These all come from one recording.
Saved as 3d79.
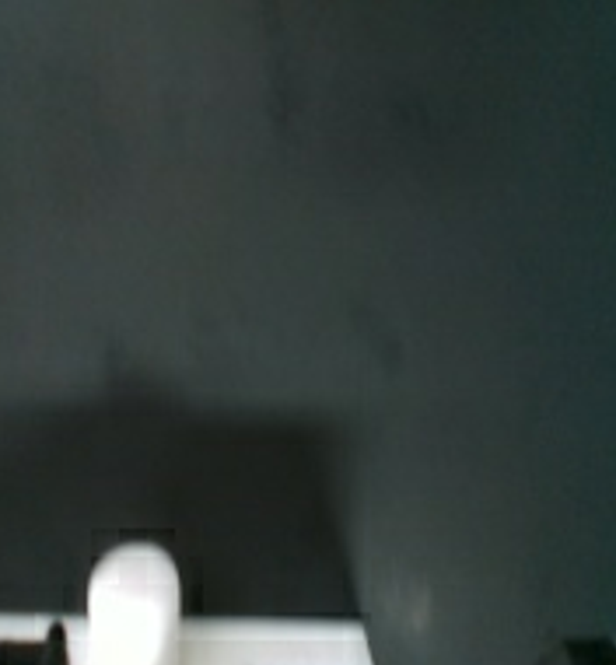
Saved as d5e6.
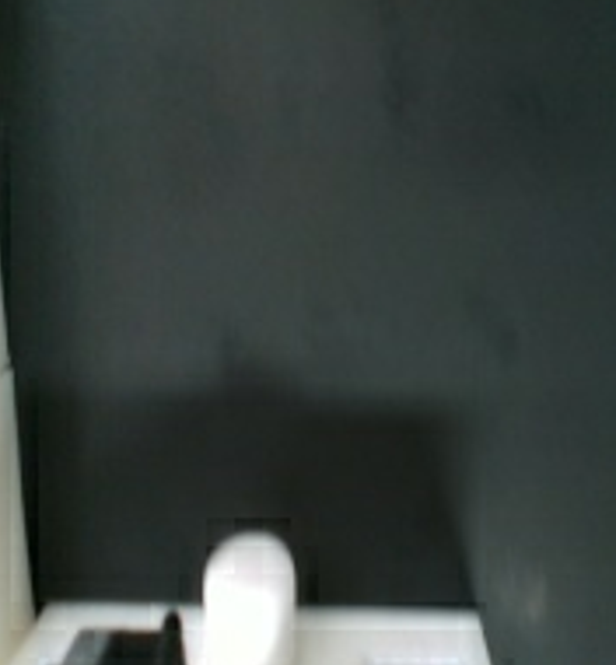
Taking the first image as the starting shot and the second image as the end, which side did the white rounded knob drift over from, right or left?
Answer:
Left.
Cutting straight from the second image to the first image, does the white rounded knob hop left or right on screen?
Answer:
Left.
